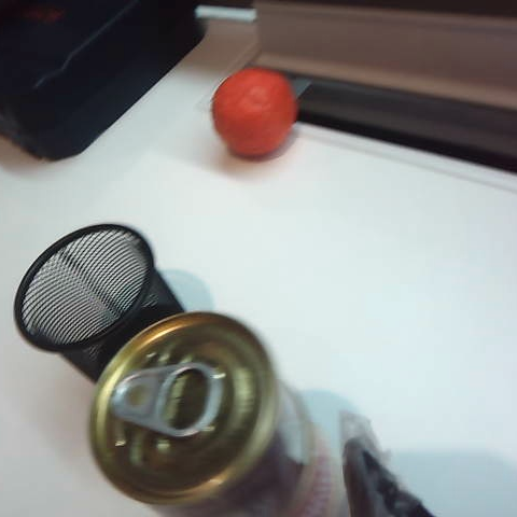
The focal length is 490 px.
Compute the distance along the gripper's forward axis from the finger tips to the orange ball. 346 millimeters
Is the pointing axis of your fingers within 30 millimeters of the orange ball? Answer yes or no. no
